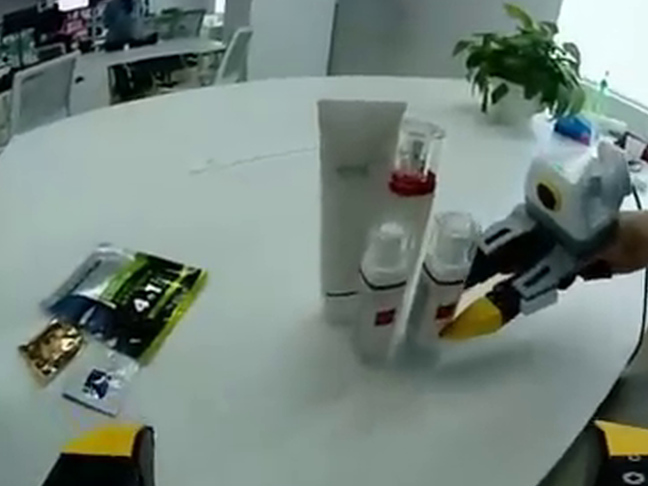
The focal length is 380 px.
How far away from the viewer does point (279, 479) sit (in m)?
0.206

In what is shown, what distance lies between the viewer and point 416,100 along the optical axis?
103.4 cm

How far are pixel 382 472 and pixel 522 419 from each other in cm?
12.2

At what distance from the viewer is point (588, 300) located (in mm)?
355

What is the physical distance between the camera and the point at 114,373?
26.0cm

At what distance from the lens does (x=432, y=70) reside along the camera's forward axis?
2747 mm

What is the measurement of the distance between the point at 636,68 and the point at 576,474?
241.9 cm

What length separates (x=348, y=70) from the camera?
3.529 metres

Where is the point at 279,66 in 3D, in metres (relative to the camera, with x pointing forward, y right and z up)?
(2.807, -0.391, 1.430)

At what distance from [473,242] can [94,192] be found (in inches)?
20.75

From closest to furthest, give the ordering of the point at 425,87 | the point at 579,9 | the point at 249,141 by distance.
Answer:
1. the point at 249,141
2. the point at 425,87
3. the point at 579,9

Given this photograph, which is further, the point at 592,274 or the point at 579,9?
the point at 579,9

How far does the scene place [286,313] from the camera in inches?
12.93

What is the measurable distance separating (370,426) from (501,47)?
3.290 feet

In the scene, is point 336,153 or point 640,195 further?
point 640,195

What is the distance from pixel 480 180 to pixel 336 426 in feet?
1.653

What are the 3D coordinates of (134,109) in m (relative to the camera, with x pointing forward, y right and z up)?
(0.860, -0.511, 0.353)

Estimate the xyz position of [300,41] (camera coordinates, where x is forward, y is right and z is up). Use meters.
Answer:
(2.752, -0.229, 1.639)

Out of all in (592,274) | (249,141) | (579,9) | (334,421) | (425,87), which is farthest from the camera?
(579,9)

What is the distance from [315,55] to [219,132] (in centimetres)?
257.5

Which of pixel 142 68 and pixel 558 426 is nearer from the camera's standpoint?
pixel 558 426

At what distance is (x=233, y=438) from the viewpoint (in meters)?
0.229

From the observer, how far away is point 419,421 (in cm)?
24.4
